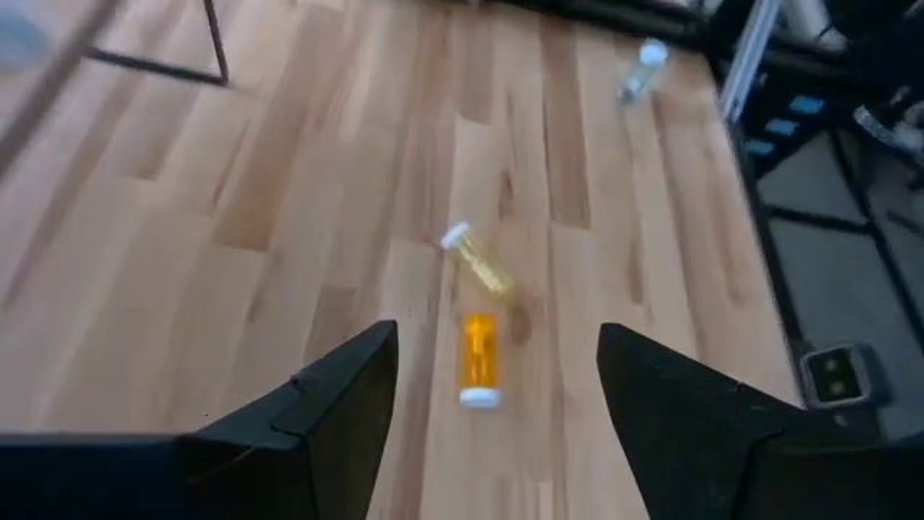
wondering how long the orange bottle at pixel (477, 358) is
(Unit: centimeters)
about 6.5 centimeters
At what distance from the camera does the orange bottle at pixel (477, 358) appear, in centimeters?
about 33.0 centimeters
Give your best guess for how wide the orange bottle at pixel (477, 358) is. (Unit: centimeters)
about 2.7 centimeters
